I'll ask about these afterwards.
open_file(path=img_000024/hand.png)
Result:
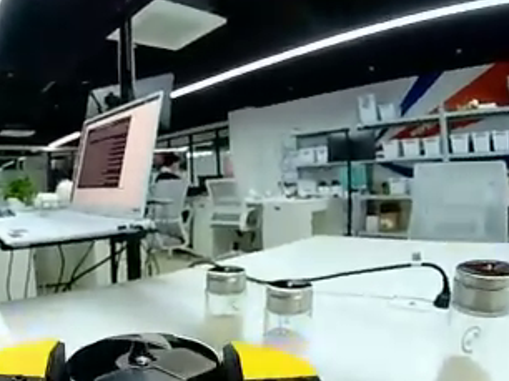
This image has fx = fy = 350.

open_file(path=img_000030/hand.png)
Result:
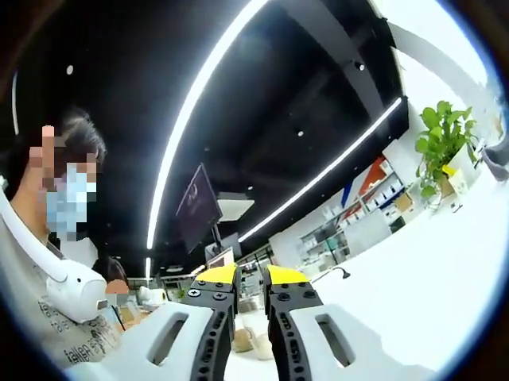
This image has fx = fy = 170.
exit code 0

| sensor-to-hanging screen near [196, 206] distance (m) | 1.01 |
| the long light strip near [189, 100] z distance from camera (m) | 1.48 |
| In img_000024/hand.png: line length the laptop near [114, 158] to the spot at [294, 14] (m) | 3.56 |
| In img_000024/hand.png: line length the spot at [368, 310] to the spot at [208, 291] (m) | 0.25 |
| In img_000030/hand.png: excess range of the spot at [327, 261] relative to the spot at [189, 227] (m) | 2.60 |
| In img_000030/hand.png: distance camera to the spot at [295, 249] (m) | 5.16 |
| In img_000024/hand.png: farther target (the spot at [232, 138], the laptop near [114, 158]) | spot at [232, 138] |
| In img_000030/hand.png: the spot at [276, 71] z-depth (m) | 1.89 |
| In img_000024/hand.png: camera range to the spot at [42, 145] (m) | 4.51 |
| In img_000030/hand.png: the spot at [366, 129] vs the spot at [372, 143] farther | spot at [372, 143] |
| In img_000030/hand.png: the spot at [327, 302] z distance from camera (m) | 0.37 |
